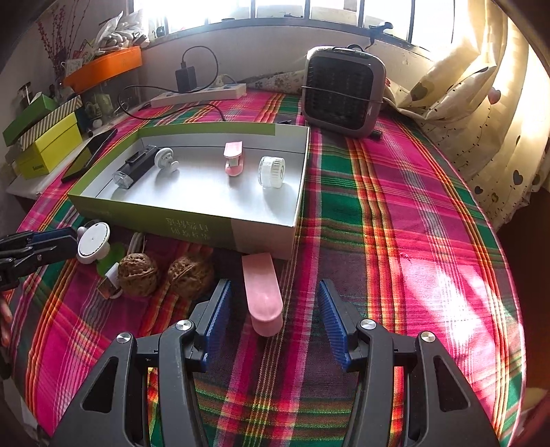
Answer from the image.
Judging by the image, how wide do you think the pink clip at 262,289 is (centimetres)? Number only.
1.7
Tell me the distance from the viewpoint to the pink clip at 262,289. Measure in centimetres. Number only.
10.8
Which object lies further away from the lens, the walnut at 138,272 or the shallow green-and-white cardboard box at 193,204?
shallow green-and-white cardboard box
